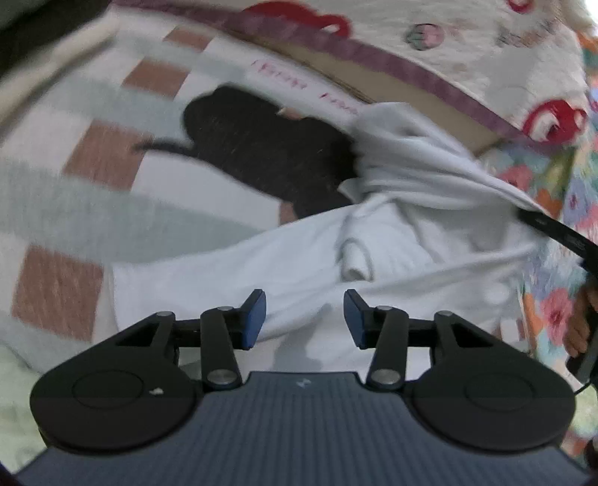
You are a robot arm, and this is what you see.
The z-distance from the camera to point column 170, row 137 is 9.3 inches.
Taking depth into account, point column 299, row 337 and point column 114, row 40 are 17.0 inches apart.
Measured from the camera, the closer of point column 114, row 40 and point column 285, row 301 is point column 285, row 301.
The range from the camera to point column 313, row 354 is 7.8 inches.
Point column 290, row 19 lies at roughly 15.0 inches from the camera.
